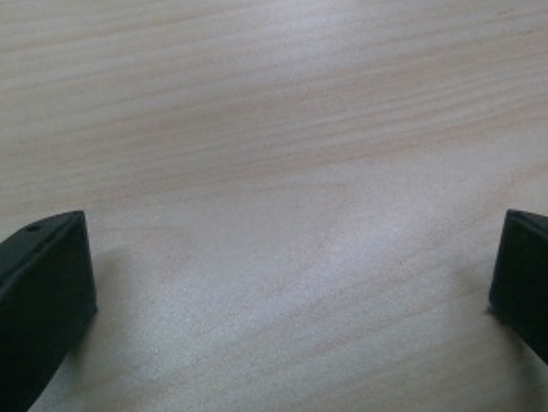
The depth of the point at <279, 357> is 91 millimeters.
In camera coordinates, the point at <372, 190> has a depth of 111 millimeters.
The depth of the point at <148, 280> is 97 millimeters.
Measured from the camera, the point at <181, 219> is 104 millimeters away.
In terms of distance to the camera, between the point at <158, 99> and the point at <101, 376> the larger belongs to the point at <158, 99>.
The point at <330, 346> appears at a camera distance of 93 millimeters.
